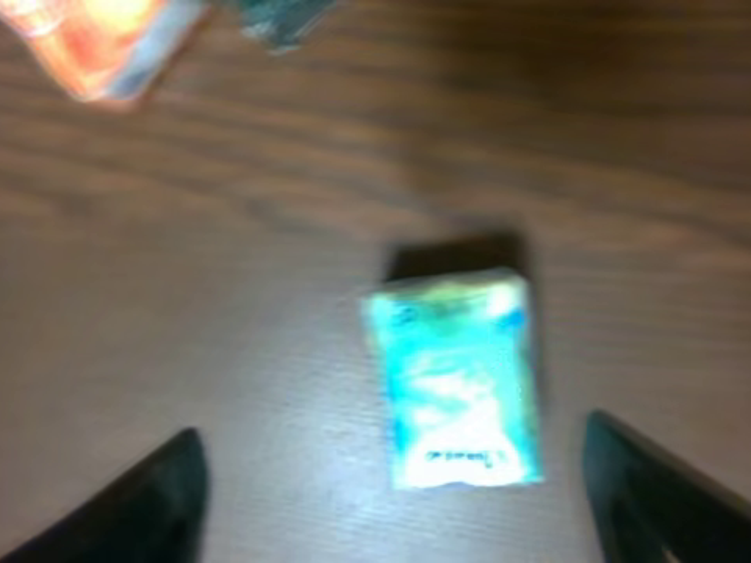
> Suppose a gust pushed the orange packet near 102,44 rightward in the camera's view. Would that bring it nearer to the green packet near 446,321 side to side?
Yes
> If the orange packet near 102,44 were turned to face away from the green packet near 446,321, which way would it face in the image, left or right?
Left
> If you swept your eyes down from the top edge of the picture, which of the green packet near 446,321 or the orange packet near 102,44 would you come to first?
The orange packet
